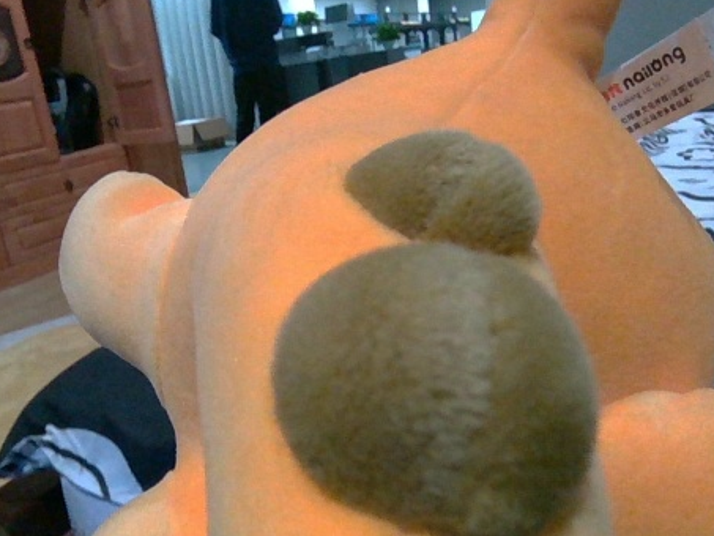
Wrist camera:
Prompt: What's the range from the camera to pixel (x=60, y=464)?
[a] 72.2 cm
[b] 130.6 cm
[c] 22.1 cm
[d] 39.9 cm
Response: d

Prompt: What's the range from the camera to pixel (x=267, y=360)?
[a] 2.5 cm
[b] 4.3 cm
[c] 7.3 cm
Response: c

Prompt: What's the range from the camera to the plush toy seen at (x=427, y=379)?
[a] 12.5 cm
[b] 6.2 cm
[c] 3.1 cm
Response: b

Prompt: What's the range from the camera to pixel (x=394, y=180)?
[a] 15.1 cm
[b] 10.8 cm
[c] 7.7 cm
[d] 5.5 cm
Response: c

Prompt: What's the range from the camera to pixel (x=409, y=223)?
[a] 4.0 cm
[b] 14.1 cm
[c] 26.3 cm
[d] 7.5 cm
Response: d

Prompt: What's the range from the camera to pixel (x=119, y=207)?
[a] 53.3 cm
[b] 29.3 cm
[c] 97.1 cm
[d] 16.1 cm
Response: d

